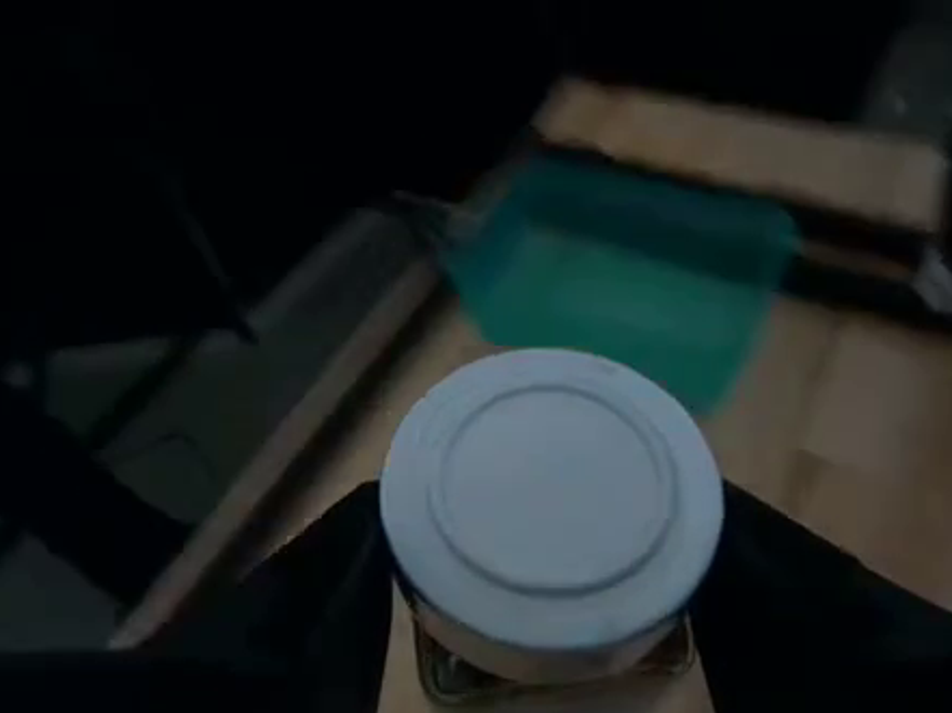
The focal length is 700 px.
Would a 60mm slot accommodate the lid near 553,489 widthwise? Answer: Yes
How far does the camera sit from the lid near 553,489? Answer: 90mm
